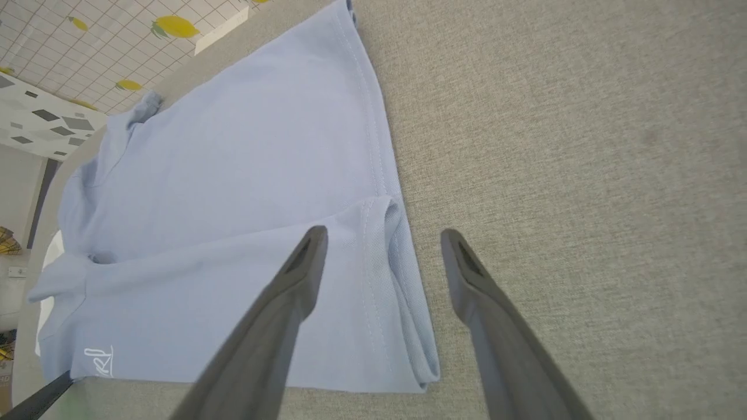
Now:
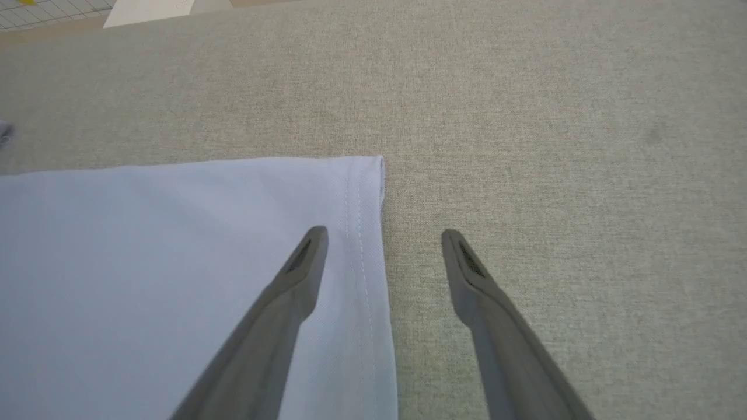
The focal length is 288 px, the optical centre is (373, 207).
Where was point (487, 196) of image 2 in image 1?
[472, 14]
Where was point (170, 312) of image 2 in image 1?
[280, 166]
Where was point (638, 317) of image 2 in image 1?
[620, 42]
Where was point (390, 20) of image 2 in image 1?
out of view
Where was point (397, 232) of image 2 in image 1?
[411, 63]
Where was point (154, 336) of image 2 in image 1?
[274, 183]
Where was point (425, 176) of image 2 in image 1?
[424, 22]
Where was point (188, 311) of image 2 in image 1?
[290, 161]
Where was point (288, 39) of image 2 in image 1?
out of view
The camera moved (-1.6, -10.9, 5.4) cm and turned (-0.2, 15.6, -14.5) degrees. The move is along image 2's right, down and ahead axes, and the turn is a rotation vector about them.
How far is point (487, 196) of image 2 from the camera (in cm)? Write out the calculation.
In image 1: (472, 14)
Lens distortion: small
With the camera's turn undone = (472, 14) rotated by (0.2, -15.6, 14.5) degrees = (432, 46)
Shift in y = 46 − 196 = -150 px
Pixels from centre = 46 − 207 = -161 px
Depth = (focal length × move down − pixels from centre × move ahead) / shift = (288 × (-10.9) − (-161) × 5.4) / (-150) = (-3139.2 − (-869.4)) / (-150) = -2269.8 / (-150) = 15.1 cm
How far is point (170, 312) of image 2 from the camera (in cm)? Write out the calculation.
In image 1: (280, 166)
Lens distortion: small
With the camera's turn undone = (280, 166) rotated by (0.2, -15.6, 14.5) degrees = (199, 124)
Shift in y = 124 − 312 = -188 px
Pixels from centre = 124 − 207 = -83 px
Depth = (focal length × move down − pixels from centre × move ahead) / shift = (288 × (-10.9) − (-83) × 5.4) / (-188) = (-3139.2 − (-448.2)) / (-188) = -2691 / (-188) = 14.3 cm
